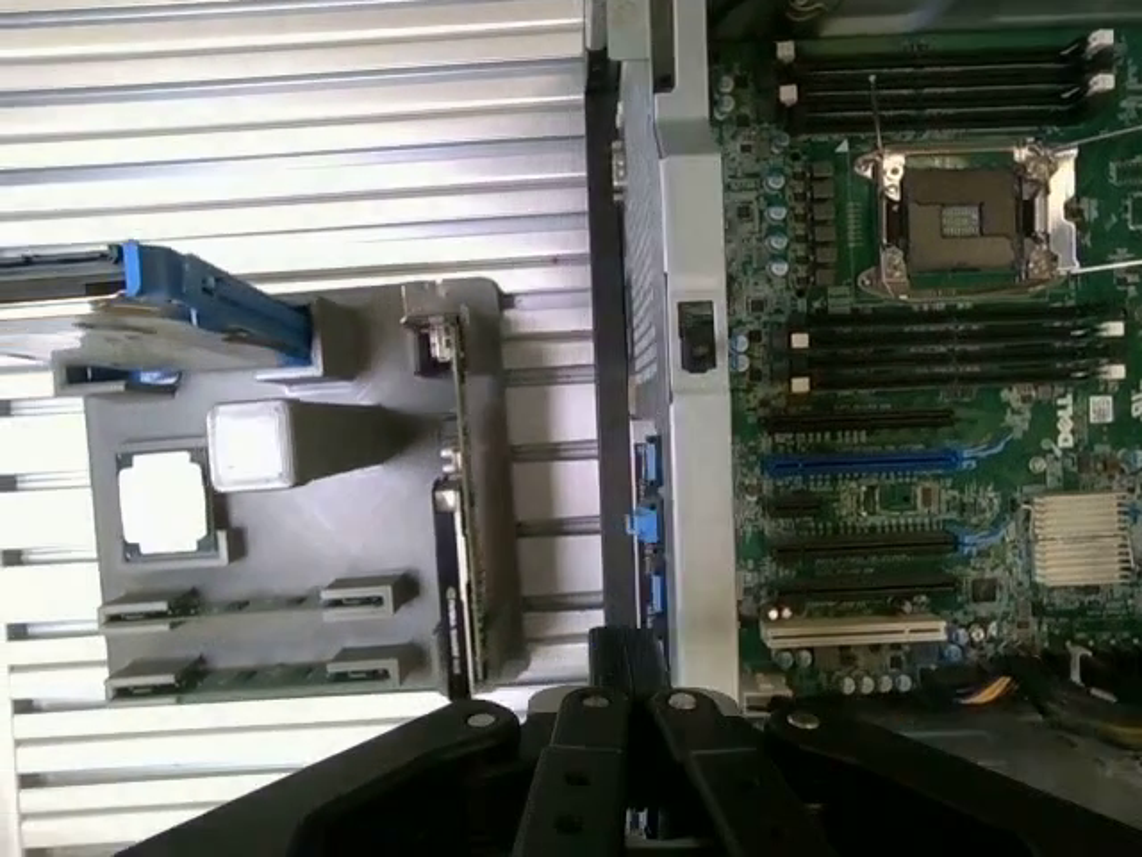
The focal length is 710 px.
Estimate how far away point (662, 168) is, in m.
0.192
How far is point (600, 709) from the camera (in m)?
0.106
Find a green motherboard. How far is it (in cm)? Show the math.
Location: (934, 191)
Edge pixels: (925, 37), (949, 663)
Size in the image = √((949 − 925)² + (663 − 37)²) = 626 px
Actual size ≈ 30.5 cm
Distance from the camera = focal length × actual size / size in the image = 710 × 30.5 / 626 = 34.6 cm
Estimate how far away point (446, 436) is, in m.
0.291
